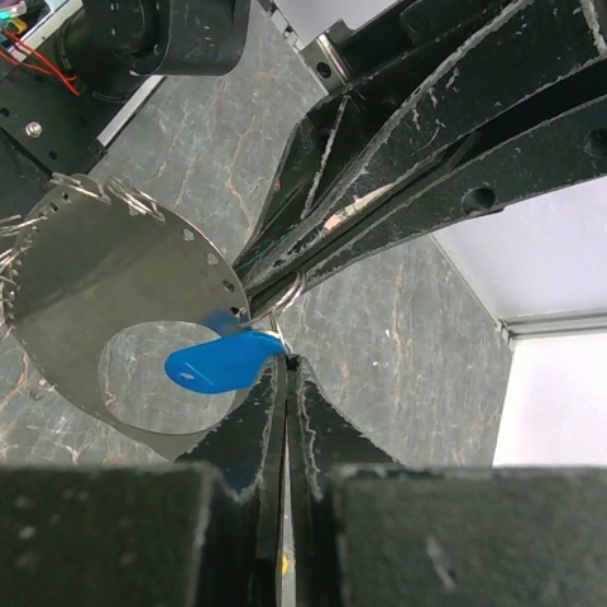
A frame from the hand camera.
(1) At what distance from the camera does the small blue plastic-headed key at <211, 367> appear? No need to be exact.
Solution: Roughly 6 inches.
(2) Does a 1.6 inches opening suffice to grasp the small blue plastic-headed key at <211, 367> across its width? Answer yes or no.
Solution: yes
